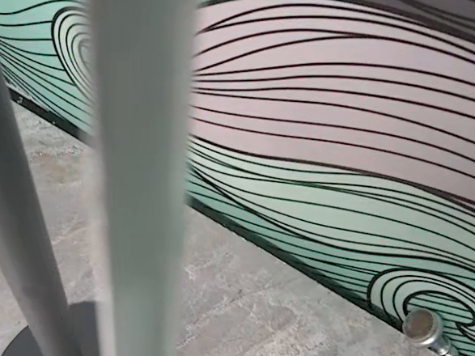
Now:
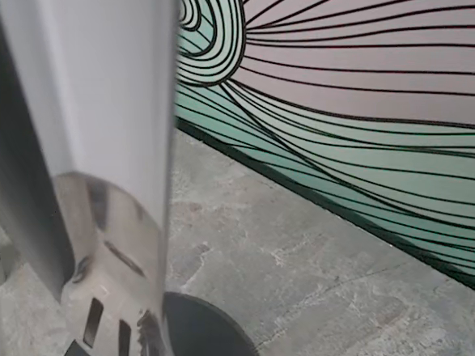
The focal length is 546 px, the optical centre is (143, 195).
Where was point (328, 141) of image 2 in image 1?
[234, 173]
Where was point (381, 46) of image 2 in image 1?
[272, 100]
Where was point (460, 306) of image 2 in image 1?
[338, 314]
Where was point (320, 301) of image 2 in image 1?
[224, 310]
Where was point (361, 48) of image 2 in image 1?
[257, 99]
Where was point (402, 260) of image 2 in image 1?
[293, 276]
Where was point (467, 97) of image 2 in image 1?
[338, 145]
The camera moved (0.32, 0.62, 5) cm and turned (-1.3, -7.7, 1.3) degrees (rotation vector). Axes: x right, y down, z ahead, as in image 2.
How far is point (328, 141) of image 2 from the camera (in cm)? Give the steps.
In image 1: (234, 173)
Lens distortion: small
Corrected for the turn = (234, 173) rotated by (1.3, 7.7, -1.3) degrees = (311, 157)
Disparity in x = 311 - 328 = -17 px
Pixels from centre = 311 - 143 = 168 px
Depth = (focal length × move right - pixels from centre × move ahead) / disparity = (546 × 0.32 - 168 × 5) / (-17) = (174.72 - 840) / (-17) = -665.28 / (-17) = 39.1 cm
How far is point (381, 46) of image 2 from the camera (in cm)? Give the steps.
In image 1: (272, 100)
Lens distortion: small, but non-square pixels can throw off triangulation
Depth ≈ 30.5 cm
